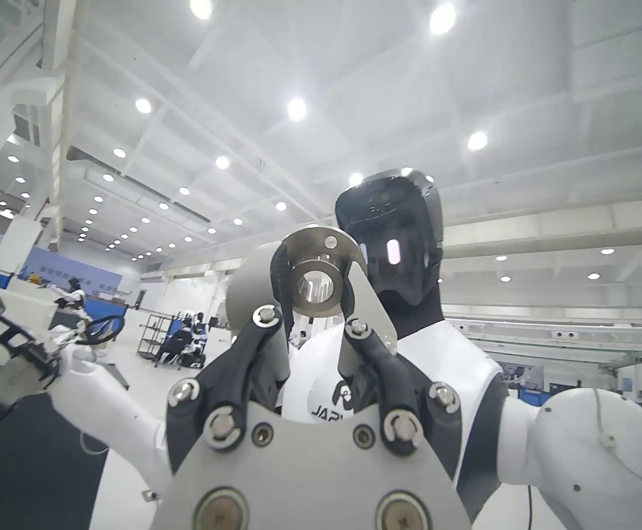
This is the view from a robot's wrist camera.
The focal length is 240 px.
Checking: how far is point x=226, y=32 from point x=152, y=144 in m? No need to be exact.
around 2.8 metres

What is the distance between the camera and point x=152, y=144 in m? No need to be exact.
around 4.5 metres

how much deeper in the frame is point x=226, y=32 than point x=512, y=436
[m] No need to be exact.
around 2.4 metres

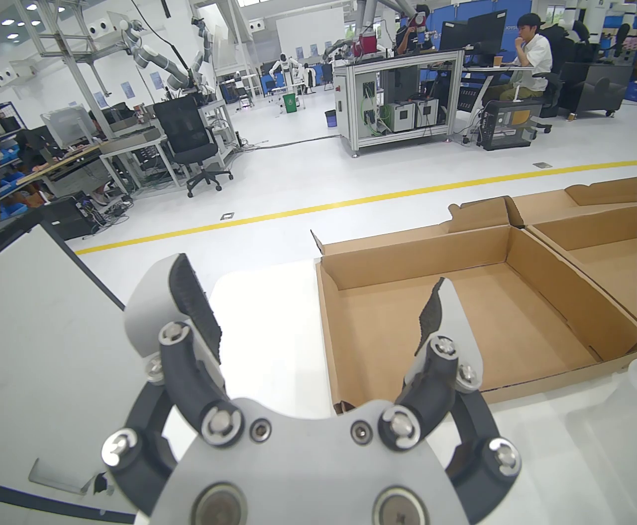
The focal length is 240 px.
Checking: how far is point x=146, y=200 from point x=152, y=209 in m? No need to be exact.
around 0.5 metres

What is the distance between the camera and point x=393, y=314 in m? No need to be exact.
around 0.4 metres

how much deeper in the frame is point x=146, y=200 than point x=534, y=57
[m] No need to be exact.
around 1.0 metres

